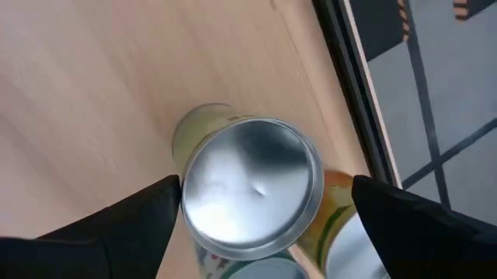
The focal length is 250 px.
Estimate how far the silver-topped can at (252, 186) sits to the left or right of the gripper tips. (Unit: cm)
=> 0.8 to the left
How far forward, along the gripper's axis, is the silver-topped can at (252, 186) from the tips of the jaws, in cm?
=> 0.8
